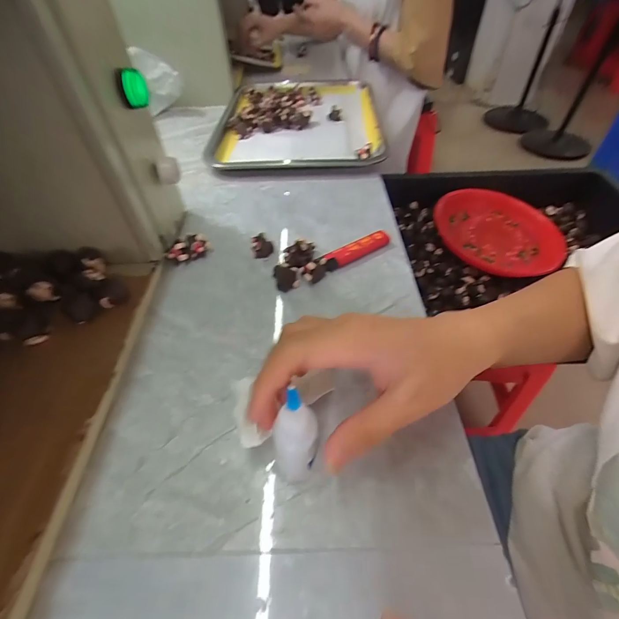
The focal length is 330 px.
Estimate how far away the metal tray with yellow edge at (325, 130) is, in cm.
54.5
